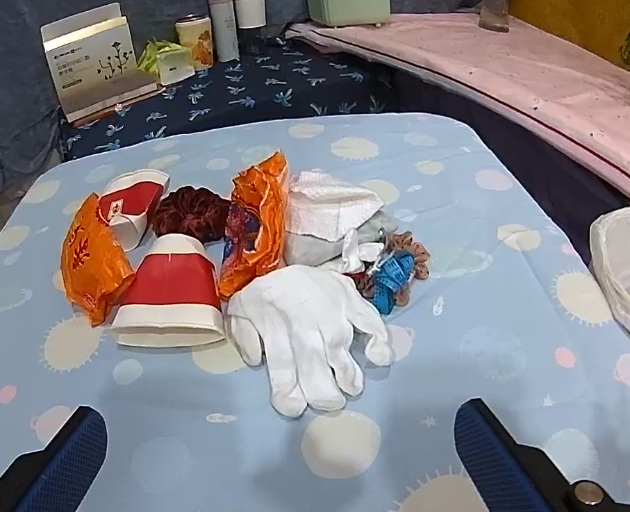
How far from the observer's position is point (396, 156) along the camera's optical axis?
1.710ft

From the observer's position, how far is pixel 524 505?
0.230 feet

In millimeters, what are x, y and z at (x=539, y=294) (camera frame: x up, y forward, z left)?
(-31, 339, -199)

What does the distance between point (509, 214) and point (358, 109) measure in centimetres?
58.7

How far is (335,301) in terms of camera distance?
0.296 metres

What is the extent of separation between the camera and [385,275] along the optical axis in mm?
316

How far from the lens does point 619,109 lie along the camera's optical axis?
0.620 m

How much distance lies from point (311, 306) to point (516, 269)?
20.2 cm

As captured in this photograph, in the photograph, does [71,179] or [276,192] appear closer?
[276,192]

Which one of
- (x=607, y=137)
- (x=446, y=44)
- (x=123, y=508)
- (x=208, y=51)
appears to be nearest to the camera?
(x=123, y=508)

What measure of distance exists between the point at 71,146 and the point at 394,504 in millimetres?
778

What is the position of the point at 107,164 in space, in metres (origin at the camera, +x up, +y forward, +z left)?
(0.141, 0.572, 0.305)

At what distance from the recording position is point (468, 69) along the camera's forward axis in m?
0.674

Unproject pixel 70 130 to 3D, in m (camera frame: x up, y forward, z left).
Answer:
(0.266, 0.749, 0.495)

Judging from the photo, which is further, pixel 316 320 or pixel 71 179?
pixel 71 179

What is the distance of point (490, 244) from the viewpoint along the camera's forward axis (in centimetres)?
38.9

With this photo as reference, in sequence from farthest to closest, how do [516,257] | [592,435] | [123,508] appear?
1. [516,257]
2. [592,435]
3. [123,508]

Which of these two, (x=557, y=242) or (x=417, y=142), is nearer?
(x=557, y=242)

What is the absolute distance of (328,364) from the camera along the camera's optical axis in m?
0.281

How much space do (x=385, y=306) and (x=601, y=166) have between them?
41.6 cm

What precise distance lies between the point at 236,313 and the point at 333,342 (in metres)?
0.075

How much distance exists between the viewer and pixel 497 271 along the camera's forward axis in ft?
1.188

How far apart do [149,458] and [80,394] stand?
0.278 ft
